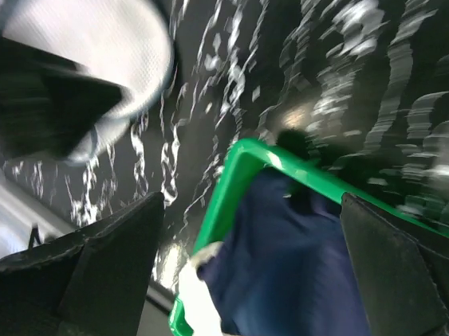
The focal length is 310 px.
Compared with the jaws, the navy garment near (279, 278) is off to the right.
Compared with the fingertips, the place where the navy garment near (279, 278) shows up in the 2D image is lower.
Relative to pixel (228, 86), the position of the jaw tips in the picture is lower.
